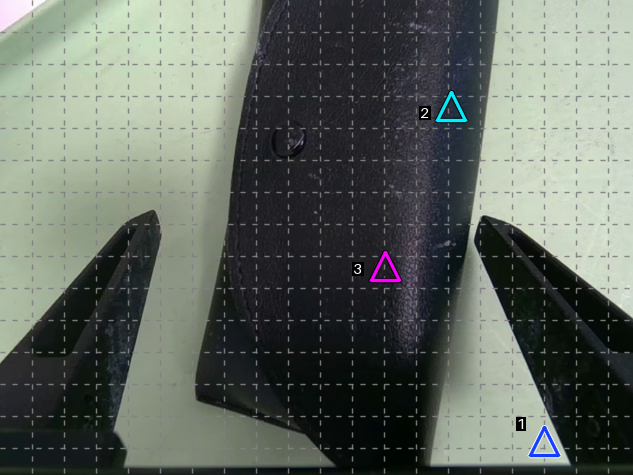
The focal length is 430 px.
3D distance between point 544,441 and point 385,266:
81 millimeters
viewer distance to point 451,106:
102 millimeters
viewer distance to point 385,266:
101 millimeters
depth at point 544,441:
131 millimeters
